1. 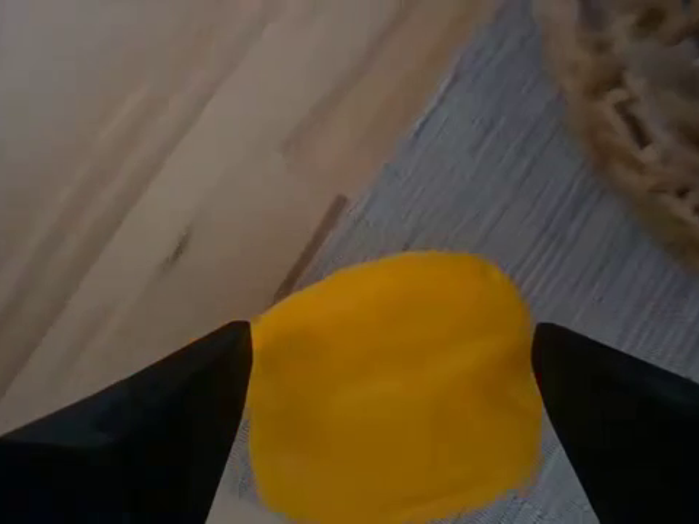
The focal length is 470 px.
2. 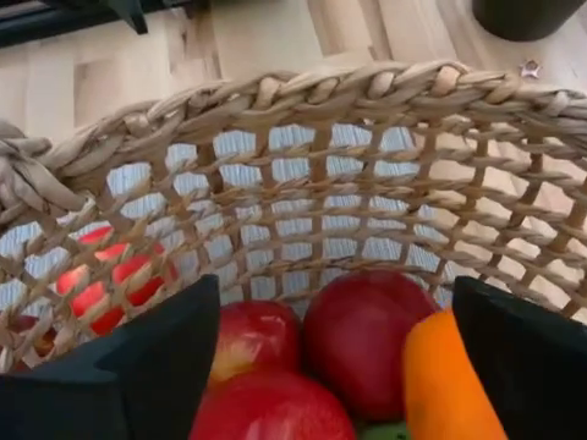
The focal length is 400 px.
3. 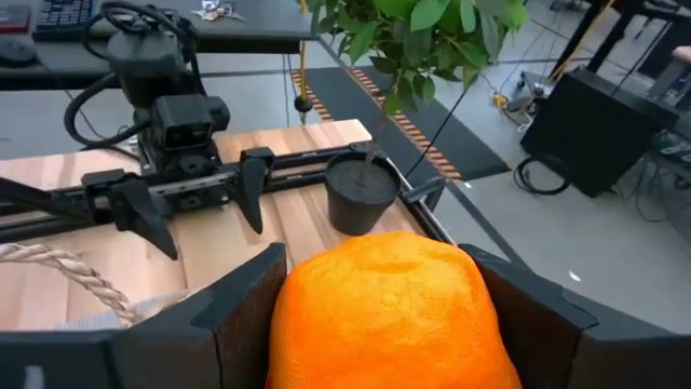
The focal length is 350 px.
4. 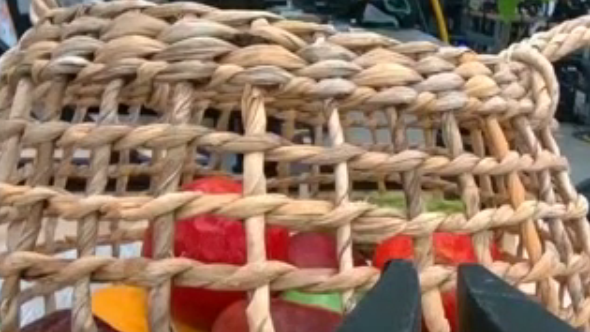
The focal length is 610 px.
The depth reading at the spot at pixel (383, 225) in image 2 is 244 mm.
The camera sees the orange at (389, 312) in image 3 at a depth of 73 mm.
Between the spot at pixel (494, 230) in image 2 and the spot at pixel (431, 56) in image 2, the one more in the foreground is the spot at pixel (494, 230) in image 2.
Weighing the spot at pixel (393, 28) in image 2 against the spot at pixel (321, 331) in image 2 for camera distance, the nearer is the spot at pixel (321, 331) in image 2.
